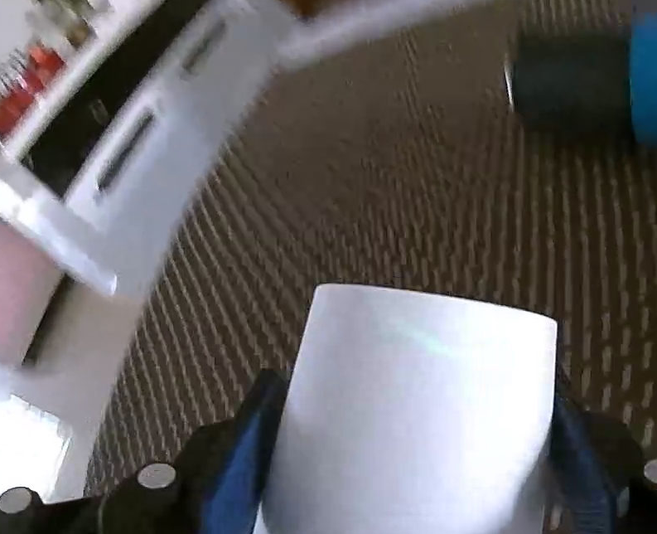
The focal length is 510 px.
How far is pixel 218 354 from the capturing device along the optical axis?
0.348 metres

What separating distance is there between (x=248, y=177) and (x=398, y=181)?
18.2 centimetres

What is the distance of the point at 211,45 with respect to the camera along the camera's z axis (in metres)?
1.418

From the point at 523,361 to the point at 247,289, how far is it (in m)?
0.296

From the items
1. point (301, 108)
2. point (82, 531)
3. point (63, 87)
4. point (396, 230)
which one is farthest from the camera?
point (63, 87)

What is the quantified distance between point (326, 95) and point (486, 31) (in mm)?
170

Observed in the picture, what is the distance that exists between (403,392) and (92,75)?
1.285 m

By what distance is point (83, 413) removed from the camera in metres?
1.871

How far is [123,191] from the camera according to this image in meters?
1.186

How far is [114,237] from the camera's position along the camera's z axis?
116.1cm

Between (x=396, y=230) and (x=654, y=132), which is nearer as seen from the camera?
(x=654, y=132)

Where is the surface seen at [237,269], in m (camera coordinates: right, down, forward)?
(-0.071, 0.002, 0.393)

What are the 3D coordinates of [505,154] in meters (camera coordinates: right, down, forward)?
(0.109, -0.070, 0.297)

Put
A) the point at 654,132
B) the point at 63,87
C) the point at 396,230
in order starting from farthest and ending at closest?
the point at 63,87
the point at 396,230
the point at 654,132

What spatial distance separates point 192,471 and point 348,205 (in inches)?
11.38

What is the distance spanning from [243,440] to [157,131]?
1.313 meters

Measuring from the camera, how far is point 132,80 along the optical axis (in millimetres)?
1204

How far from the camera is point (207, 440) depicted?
92 millimetres

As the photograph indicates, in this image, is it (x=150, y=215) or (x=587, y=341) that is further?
(x=150, y=215)

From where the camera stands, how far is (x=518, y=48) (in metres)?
0.246

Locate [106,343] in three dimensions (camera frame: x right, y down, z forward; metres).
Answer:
(-0.953, 0.327, 2.018)

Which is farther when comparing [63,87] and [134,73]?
[134,73]

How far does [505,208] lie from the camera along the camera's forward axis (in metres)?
0.271
